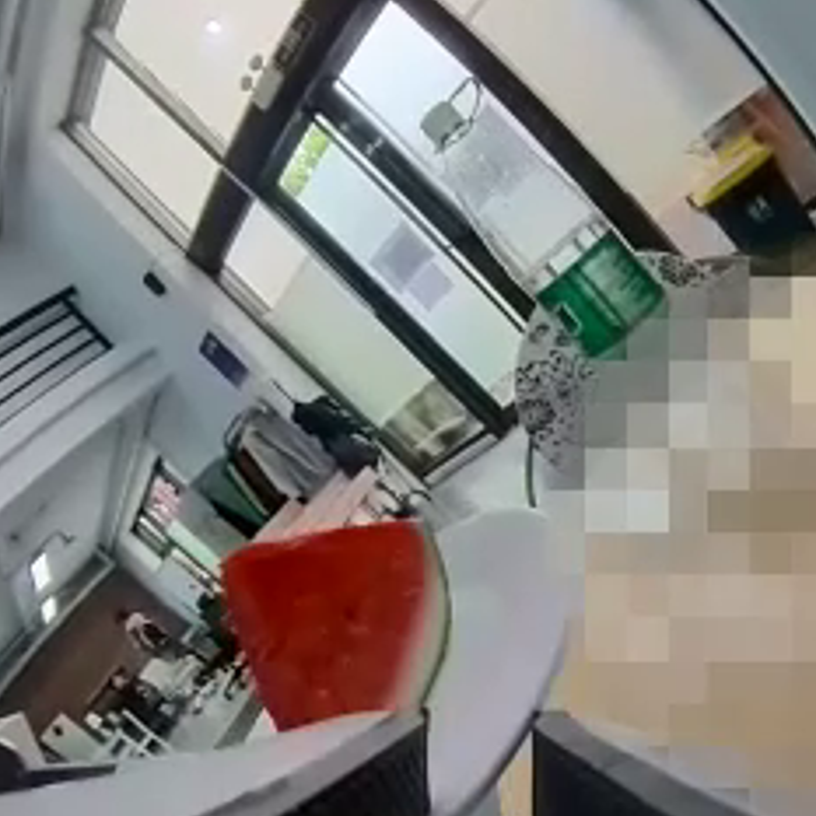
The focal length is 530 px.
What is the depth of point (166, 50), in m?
2.633
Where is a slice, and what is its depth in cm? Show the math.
Location: (334, 614)
Endpoints: (239, 640), (446, 607)
Span in the image = sqrt((446 - 239)**2 + (640 - 607)**2) = 210 px
Actual span ~ 6.1 cm
Depth = focal length * actual span / span in the image = 530 * 6.1 / 210 = 15.4 cm
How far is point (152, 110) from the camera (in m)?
2.916
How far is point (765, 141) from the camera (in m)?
2.083
